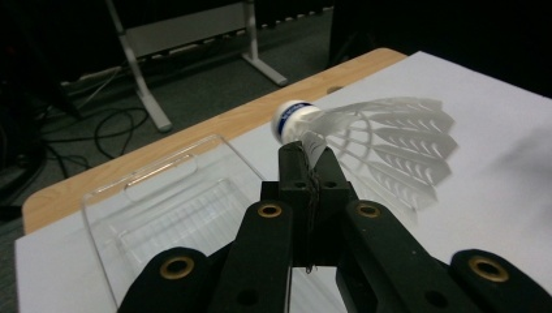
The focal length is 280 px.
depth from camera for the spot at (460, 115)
48 cm
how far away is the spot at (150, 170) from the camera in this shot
41 cm
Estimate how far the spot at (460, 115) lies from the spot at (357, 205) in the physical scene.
50 cm
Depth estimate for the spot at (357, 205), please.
8 cm
